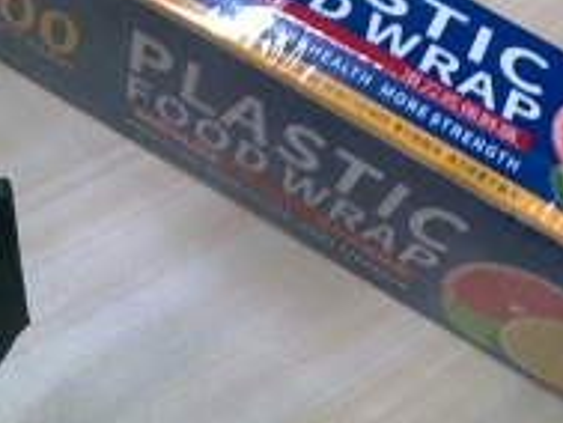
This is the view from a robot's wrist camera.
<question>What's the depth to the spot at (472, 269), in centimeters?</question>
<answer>I'd say 14.6 cm.</answer>
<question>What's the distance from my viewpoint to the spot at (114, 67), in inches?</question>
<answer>Approximately 5.9 in.</answer>
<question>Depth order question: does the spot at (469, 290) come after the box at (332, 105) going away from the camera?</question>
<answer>Yep.</answer>
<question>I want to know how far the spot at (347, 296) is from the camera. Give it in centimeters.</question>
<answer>16.7 cm, roughly.</answer>
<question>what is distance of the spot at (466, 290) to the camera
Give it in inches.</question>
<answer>It's about 6.0 in away.</answer>
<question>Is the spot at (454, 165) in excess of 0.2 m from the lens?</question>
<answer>Nope.</answer>
